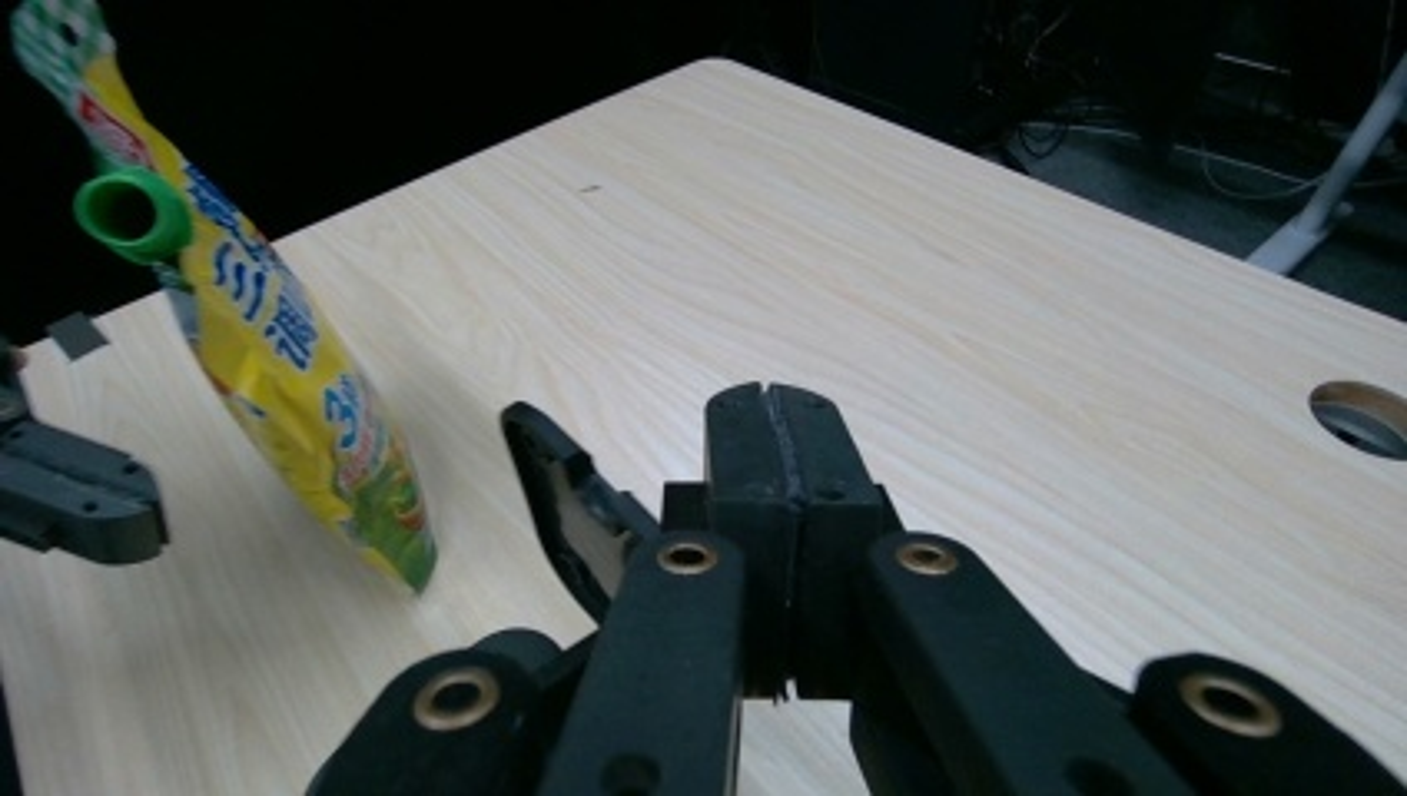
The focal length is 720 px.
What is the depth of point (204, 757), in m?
0.261
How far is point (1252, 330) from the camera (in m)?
0.380
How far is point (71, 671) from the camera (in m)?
0.287
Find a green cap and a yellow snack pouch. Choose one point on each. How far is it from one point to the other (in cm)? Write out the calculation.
Green cap: pixel (131, 207), depth ~ 17.0 cm
Yellow snack pouch: pixel (296, 389), depth ~ 22.8 cm
Offset across the image ~ 4.3 cm
Depth offset = 22.8 - 17.0 = 5.8 cm
Total distance = sqrt(offset across the image**2 + depth offset**2) = sqrt(4.3**2 + 5.8**2) = 7.2 cm
